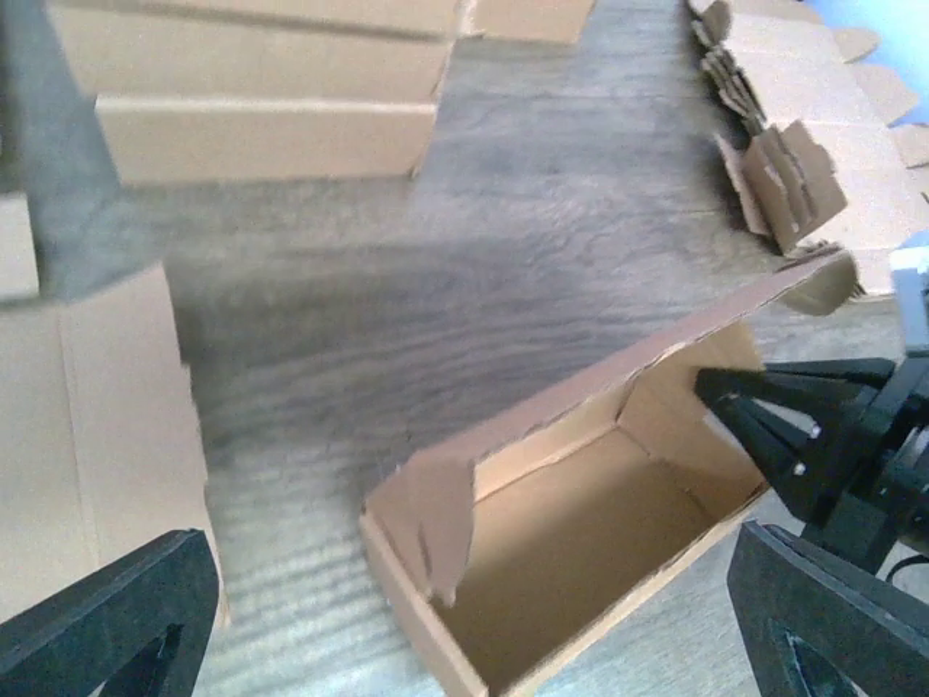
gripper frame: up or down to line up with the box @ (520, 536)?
Down.
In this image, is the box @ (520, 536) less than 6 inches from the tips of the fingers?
Nope.
